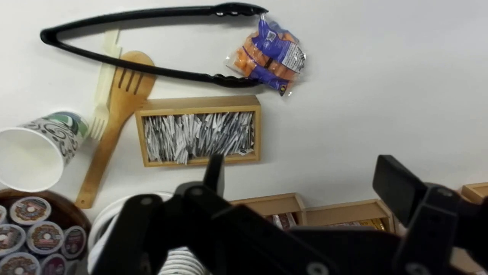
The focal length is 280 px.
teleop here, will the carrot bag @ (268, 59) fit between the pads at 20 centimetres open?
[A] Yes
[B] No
A
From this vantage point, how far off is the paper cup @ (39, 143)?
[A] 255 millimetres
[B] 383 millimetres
B
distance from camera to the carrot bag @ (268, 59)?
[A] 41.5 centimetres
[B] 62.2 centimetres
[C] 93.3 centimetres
A
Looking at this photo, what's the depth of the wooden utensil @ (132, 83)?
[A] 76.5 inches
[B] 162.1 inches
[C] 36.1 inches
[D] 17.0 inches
D
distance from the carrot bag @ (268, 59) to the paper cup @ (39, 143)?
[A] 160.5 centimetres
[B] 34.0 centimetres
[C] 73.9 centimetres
B
